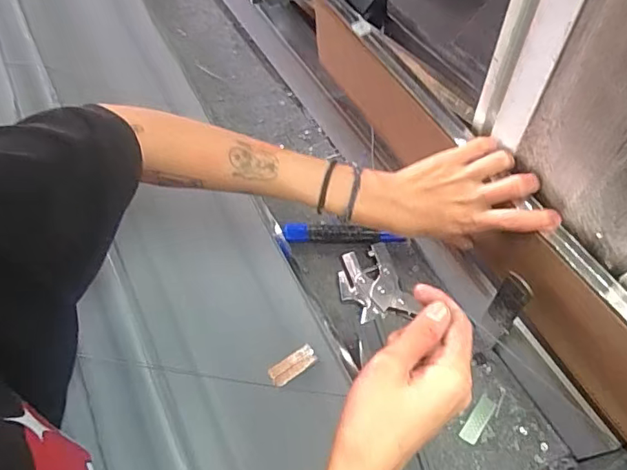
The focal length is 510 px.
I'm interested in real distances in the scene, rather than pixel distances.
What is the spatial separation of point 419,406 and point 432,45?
0.35 metres

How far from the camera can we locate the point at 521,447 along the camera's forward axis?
450mm

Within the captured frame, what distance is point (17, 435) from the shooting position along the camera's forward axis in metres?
0.29

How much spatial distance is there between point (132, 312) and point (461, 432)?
319 mm

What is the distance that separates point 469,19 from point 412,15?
2.55 inches

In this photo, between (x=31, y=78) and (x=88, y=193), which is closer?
(x=88, y=193)

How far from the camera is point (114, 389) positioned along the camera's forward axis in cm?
45.5

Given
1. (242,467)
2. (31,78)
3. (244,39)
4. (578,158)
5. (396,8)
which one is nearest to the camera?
(578,158)

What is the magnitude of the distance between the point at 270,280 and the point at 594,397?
0.30 metres

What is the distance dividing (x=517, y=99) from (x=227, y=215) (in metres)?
0.31

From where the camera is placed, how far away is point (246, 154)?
400 mm

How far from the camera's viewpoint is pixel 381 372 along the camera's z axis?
28.0 cm

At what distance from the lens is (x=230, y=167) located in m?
0.40

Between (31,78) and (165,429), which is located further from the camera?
(31,78)

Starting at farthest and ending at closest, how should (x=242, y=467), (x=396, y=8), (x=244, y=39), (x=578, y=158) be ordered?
(x=244, y=39), (x=396, y=8), (x=242, y=467), (x=578, y=158)

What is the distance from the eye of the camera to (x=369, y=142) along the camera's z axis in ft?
1.79

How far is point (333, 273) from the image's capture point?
541 mm

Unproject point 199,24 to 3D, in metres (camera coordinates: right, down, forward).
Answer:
(-0.161, -0.299, 0.740)

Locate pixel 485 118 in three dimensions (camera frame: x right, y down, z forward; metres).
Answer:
(0.138, -0.093, 0.403)

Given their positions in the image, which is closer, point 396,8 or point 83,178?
point 83,178

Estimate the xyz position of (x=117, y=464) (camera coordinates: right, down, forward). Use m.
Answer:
(-0.161, 0.189, 0.435)

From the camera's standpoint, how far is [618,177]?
1.002 feet

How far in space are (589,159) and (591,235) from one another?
64mm
